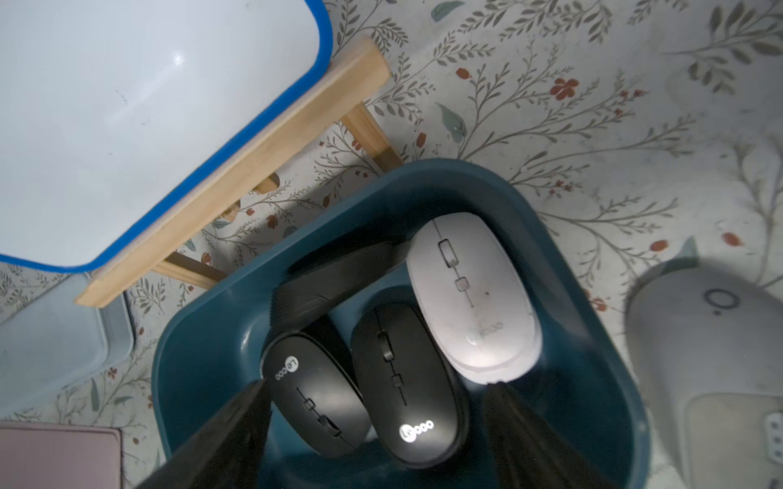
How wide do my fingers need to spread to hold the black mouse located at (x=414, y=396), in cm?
5.8cm
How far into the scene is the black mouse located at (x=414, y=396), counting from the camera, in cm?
16.4cm
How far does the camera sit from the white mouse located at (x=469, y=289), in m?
0.155m
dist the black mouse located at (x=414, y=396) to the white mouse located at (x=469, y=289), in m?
0.068m
